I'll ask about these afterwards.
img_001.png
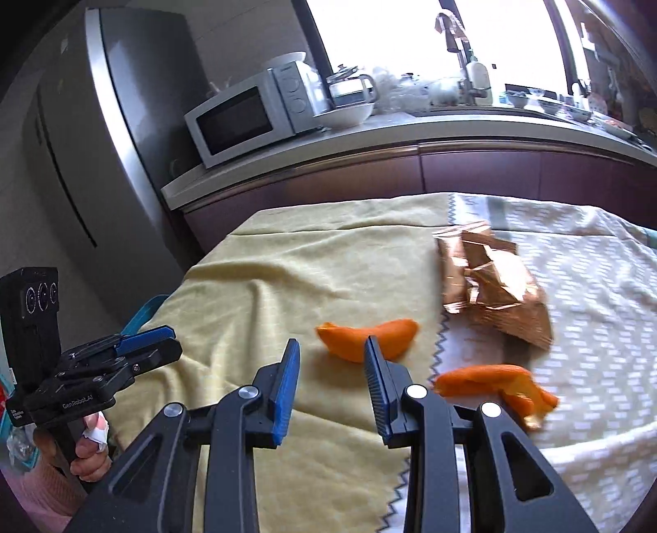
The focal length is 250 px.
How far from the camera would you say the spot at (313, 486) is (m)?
0.117 metres
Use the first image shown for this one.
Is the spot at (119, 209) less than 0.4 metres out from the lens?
no
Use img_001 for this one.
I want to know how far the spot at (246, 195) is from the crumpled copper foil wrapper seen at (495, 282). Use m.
0.640 metres
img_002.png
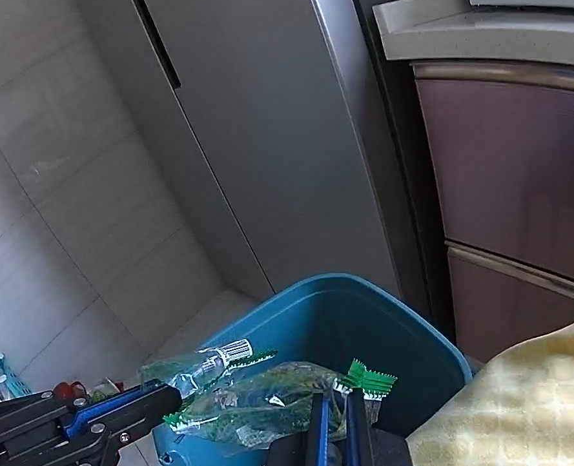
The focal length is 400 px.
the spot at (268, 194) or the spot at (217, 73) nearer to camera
the spot at (217, 73)
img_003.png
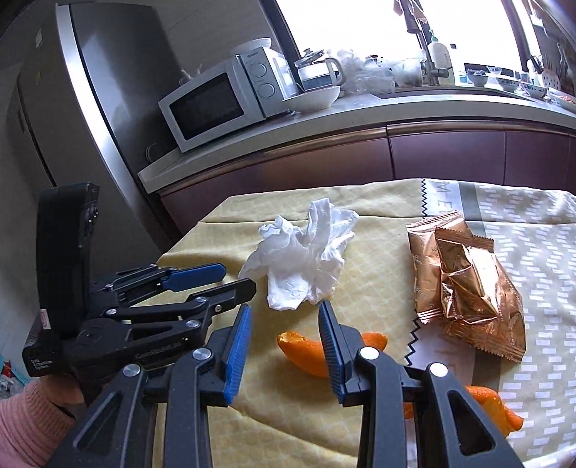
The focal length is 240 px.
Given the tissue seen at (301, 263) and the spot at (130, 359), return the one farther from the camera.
the tissue seen at (301, 263)
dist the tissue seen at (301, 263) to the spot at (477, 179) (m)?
0.576 metres
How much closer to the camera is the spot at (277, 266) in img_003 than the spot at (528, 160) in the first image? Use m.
0.235 metres
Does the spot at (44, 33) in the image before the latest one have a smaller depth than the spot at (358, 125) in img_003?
no
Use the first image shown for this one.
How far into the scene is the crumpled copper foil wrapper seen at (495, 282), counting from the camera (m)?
0.157 metres
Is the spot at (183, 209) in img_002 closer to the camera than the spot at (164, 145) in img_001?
no
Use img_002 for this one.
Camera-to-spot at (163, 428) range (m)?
0.247 metres
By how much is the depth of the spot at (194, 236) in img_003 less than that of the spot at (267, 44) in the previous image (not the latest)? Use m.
0.188 metres
